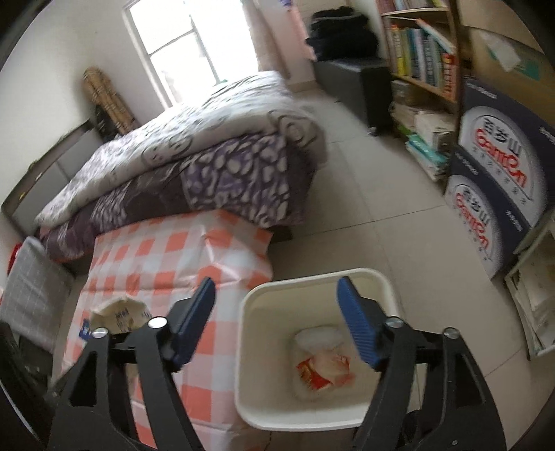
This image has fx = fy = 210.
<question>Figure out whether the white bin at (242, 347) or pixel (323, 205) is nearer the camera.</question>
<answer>the white bin at (242, 347)</answer>
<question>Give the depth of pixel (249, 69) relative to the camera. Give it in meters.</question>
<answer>1.917 m</answer>
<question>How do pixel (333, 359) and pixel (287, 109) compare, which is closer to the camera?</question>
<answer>pixel (333, 359)</answer>
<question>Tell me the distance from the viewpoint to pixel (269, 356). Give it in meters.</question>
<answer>0.341 m</answer>
